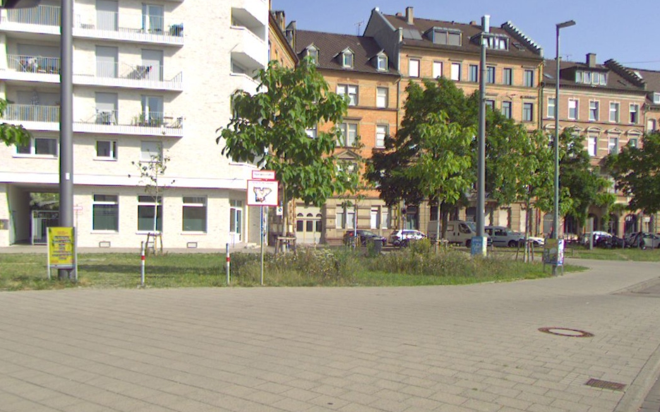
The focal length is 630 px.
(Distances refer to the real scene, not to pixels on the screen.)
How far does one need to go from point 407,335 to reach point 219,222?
32.6 m

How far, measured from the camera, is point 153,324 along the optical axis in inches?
331

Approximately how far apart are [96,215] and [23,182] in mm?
4916

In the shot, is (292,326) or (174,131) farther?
(174,131)

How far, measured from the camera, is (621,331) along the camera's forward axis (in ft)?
32.4

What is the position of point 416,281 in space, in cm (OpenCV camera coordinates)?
(218, 185, 1623)

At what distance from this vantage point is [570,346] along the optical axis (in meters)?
8.35

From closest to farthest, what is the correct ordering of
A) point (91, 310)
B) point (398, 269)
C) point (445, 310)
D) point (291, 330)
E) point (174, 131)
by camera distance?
point (291, 330) → point (91, 310) → point (445, 310) → point (398, 269) → point (174, 131)

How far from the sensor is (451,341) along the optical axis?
8.20 m

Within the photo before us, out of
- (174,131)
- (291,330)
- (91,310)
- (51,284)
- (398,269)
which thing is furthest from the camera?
(174,131)

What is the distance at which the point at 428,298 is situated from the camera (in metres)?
12.6

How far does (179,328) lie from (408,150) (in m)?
36.2

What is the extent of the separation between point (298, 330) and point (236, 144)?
28.0ft

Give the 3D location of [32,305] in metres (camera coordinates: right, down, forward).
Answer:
(-4.91, 1.57, 9.89)

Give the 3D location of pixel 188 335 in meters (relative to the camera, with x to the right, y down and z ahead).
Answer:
(-1.77, 1.56, 7.64)

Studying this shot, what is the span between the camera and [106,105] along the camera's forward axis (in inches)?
1481

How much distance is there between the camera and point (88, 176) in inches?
1451

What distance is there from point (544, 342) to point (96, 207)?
34018 millimetres

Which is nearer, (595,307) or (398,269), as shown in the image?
(595,307)

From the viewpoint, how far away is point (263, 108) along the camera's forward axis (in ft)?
53.4

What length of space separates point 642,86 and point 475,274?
60.6 metres

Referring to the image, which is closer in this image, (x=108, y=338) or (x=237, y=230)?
(x=108, y=338)

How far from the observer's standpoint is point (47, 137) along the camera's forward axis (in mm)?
36395
